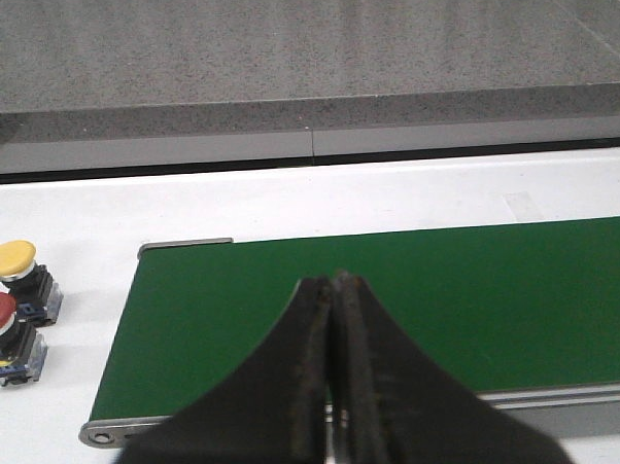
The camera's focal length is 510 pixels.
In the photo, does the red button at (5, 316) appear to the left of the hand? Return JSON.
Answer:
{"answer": true}
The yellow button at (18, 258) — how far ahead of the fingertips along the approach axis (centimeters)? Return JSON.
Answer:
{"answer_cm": 27.7}
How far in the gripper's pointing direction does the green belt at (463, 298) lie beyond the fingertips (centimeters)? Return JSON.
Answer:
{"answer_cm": 22.9}
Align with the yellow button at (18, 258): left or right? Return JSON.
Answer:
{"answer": "left"}
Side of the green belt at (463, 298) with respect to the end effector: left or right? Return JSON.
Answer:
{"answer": "right"}
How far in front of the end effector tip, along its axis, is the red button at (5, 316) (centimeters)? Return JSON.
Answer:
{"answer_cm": 22.4}
